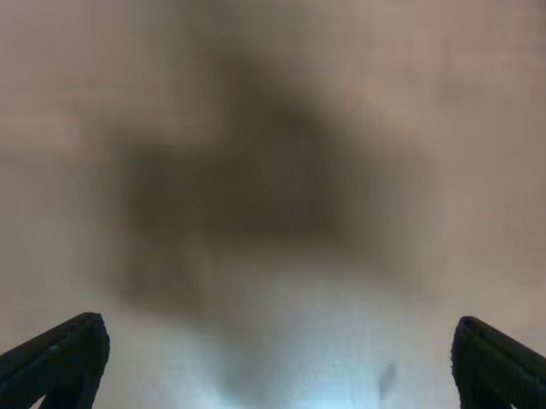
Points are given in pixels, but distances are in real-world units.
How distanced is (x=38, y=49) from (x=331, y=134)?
14.4 cm

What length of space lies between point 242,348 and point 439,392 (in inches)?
3.51

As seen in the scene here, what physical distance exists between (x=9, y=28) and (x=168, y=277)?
141 mm

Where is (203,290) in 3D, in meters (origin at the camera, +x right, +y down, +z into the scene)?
(-0.031, 0.038, 0.163)

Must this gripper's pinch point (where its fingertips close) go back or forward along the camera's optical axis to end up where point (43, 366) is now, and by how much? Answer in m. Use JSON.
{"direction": "back", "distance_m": 0.022}

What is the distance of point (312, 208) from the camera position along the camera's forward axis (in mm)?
169

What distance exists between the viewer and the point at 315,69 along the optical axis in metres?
0.176

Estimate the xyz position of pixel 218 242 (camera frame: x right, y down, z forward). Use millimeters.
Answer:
(-24, 17, 166)

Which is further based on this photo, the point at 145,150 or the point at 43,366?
the point at 145,150

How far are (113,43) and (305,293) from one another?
147mm

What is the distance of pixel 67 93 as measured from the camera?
0.172 m

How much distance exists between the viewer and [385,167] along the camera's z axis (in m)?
0.172

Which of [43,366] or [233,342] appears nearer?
[43,366]

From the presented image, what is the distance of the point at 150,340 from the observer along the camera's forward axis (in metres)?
0.160

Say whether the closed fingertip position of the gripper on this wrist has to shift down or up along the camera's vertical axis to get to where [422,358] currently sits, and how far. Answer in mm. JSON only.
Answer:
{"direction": "down", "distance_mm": 35}

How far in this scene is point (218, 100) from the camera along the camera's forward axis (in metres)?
0.173

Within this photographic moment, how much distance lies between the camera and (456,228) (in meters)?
0.170

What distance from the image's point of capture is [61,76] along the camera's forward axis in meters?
0.173

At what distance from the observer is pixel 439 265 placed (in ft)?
0.549

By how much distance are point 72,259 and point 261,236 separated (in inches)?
3.31

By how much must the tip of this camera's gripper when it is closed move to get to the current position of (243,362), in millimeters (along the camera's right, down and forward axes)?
(-12, 35, 65)

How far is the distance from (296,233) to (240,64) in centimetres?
8.4

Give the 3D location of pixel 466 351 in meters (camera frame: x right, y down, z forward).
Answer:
(0.047, 0.036, 0.088)

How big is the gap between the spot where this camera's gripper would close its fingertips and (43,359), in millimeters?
51
